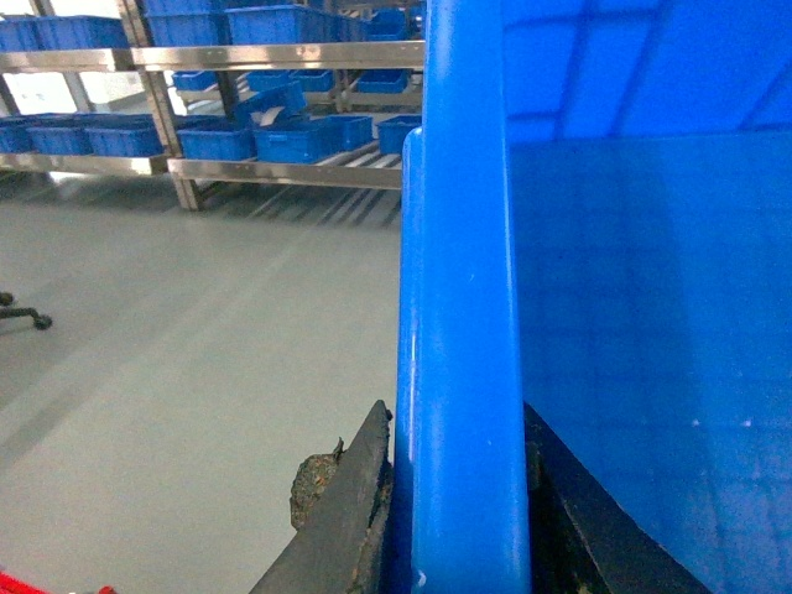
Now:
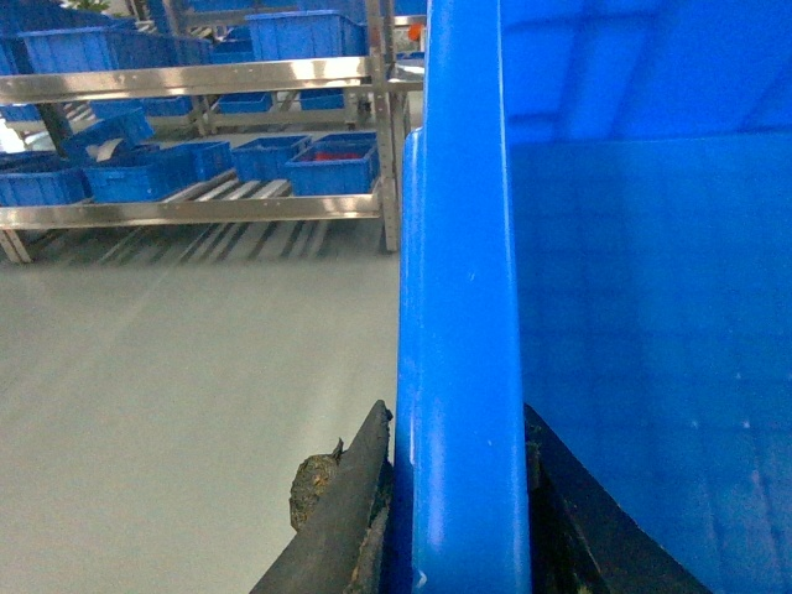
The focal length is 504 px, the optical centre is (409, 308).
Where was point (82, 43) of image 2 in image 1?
[273, 19]
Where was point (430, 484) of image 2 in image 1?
moved
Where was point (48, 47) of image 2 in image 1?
[246, 22]
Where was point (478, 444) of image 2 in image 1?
moved
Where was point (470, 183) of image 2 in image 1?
moved
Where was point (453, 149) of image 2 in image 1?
moved
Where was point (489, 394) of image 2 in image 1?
moved
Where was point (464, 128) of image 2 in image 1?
moved
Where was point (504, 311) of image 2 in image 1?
moved
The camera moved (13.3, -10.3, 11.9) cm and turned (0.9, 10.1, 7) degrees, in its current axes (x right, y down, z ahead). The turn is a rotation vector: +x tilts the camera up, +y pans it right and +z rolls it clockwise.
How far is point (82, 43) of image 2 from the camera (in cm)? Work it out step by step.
Same point in image 1: (273, 19)
Lens distortion: small
With the camera's turn undone = (273, 19) rotated by (-0.9, -10.1, -7) degrees = (137, 34)
Parallax in x = 137 - 82 = 55 px
Pixels from centre = 137 - 409 = -272 px
Depth = (focal length × move right - pixels from centre × move ahead) / parallax = (504 × 13.3 - (-272) × 11.9) / 55 = (6703.2 - (-3236.8)) / 55 = 9940 / 55 = 180.7 cm
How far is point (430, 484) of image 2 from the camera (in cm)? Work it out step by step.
Same point in image 1: it moved, so can't triangulate
Depth by eye ≈ 7.0 cm
